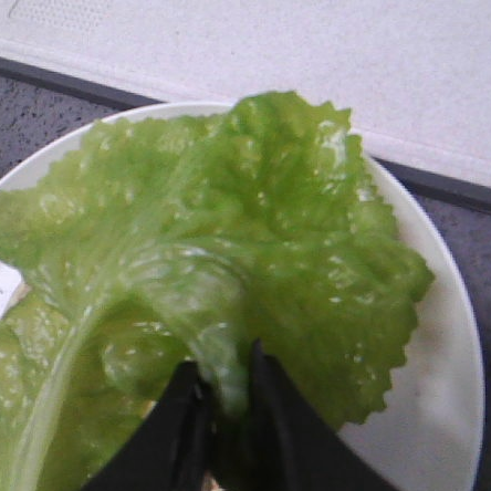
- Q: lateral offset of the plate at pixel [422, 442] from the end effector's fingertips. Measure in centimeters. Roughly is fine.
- right 5 cm
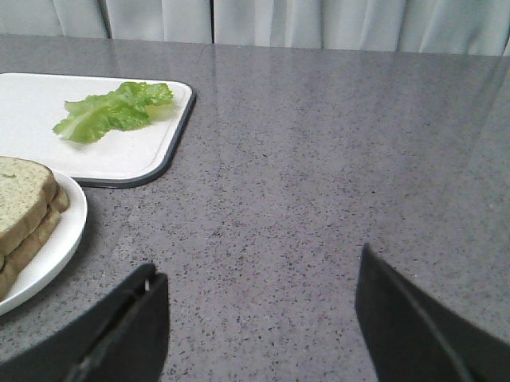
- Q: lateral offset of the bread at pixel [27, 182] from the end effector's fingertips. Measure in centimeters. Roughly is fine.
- left 20 cm
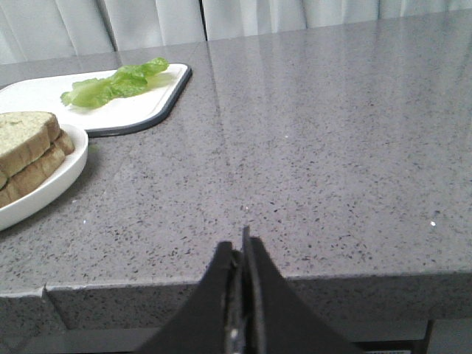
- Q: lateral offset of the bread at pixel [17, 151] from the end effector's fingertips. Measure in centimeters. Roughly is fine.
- left 17 cm
